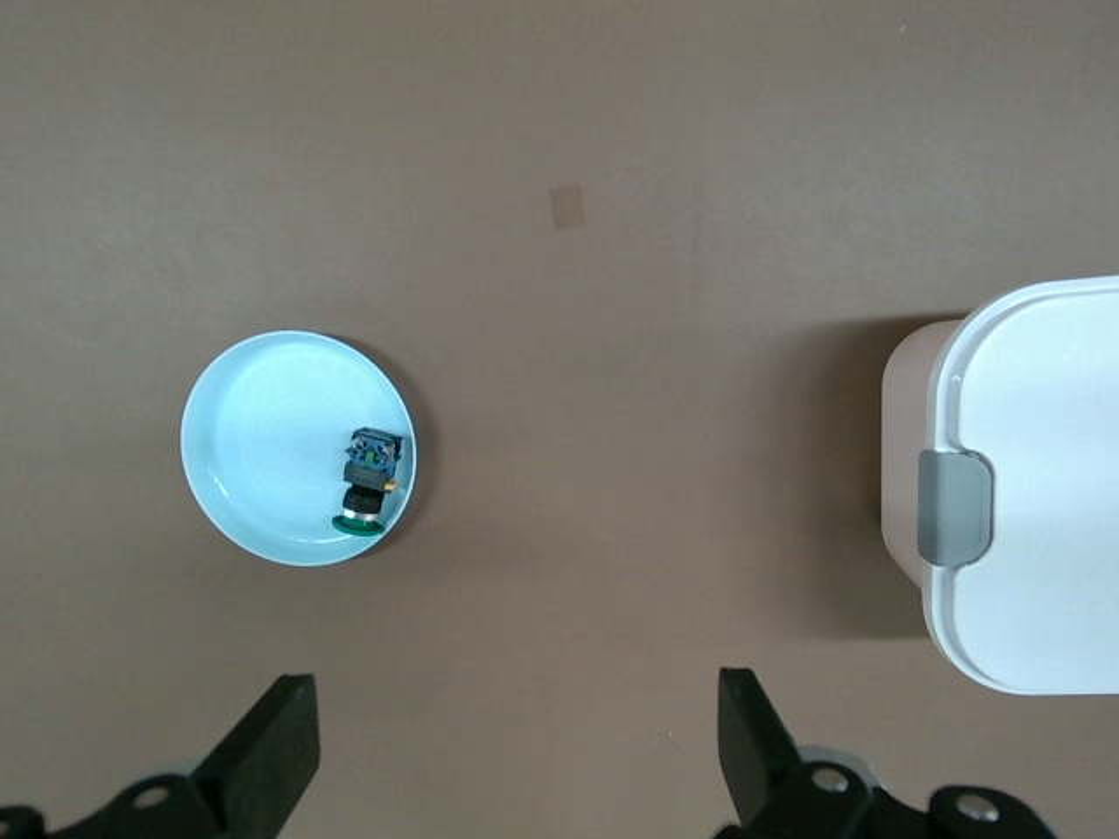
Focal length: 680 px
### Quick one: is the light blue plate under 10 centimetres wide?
Nope.

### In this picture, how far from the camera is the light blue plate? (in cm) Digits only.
53.4

